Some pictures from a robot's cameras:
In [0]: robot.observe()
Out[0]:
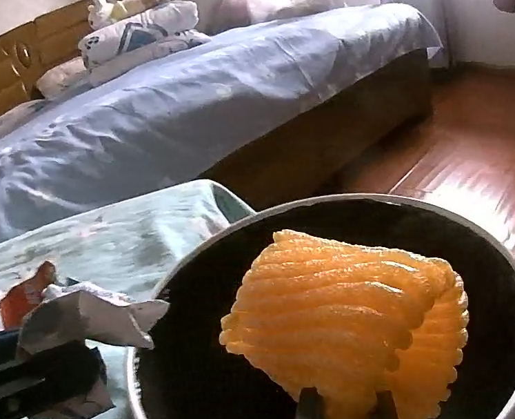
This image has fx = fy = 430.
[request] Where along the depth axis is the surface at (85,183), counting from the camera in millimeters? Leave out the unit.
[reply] 741
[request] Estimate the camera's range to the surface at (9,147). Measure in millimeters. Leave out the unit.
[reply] 782
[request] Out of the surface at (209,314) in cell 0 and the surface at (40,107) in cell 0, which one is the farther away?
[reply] surface at (40,107) in cell 0
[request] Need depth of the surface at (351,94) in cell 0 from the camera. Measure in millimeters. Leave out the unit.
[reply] 1291
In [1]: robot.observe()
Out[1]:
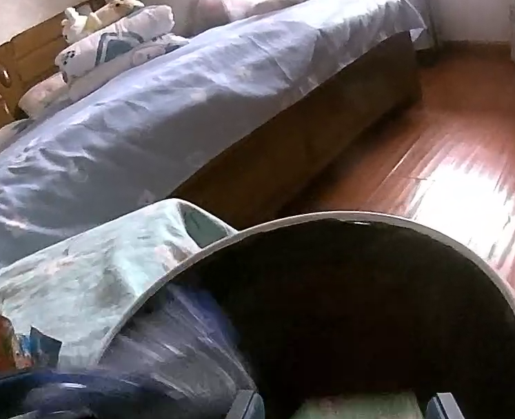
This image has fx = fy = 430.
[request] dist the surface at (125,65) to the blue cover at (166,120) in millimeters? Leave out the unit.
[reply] 1134
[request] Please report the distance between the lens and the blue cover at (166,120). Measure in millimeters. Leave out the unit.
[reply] 841
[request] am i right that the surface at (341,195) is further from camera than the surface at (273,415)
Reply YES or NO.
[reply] YES
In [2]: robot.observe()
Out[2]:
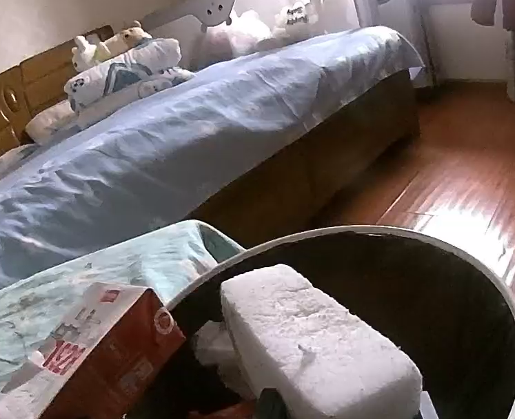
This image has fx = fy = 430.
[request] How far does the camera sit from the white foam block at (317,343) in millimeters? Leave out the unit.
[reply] 104
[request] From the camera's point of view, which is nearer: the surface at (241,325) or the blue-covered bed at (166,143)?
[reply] surface at (241,325)
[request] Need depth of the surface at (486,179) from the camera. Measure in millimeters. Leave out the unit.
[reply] 1307
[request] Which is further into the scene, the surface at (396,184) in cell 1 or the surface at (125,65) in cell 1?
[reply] surface at (125,65) in cell 1
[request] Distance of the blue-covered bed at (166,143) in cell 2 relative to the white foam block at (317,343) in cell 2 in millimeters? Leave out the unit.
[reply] 828
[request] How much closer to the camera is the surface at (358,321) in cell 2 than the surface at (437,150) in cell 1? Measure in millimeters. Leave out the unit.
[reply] 1204
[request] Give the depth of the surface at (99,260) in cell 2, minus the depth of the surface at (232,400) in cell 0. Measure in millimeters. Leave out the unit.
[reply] 215
